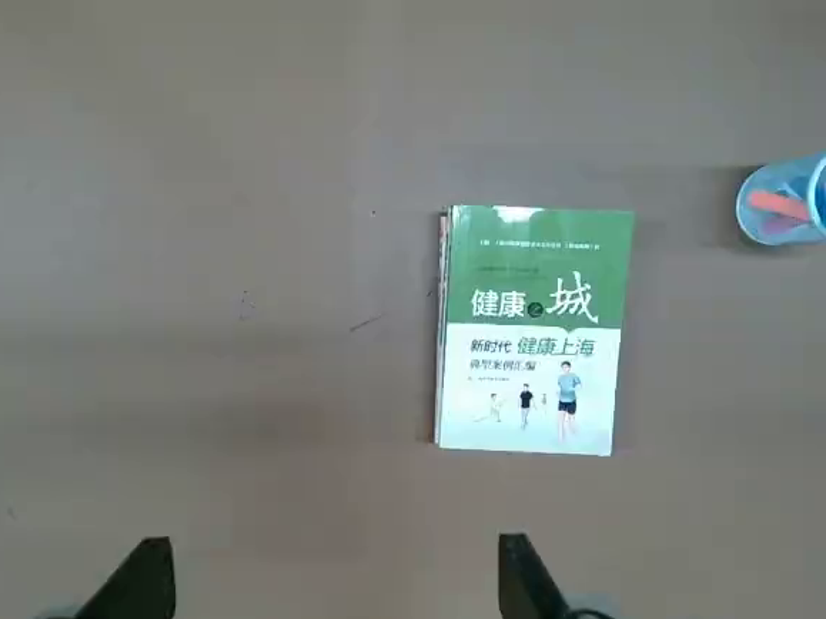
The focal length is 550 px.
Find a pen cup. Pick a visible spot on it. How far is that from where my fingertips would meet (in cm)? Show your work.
Where the fingertips would meet: pixel (341, 538), depth ≈ 15.6 cm
Pen cup: pixel (783, 203), depth ≈ 53.3 cm
Ahead = object depth - fingertip depth = 53.3 - 15.6 = 37.7 cm
Right of the fingertips ≈ 41.0 cm
Down from the fingertips ≈ -19.3 cm
Straight-line distance = √(ahead² + right² + down²) = √(37.7² + 41.0² + (-19.3)²) = 58.9 cm
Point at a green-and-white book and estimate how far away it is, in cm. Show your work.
Position in the image: (529, 330)
Edge pixels: (525, 453), (538, 209)
Size in the image = √((538 - 525)² + (453 - 209)²) = 244 px
True size ≈ 23.9 cm
Distance = focal length × true size / size in the image = 550 × 23.9 / 244 = 53.9 cm
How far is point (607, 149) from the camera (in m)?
0.557
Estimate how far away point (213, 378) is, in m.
0.587
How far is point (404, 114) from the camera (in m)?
0.554
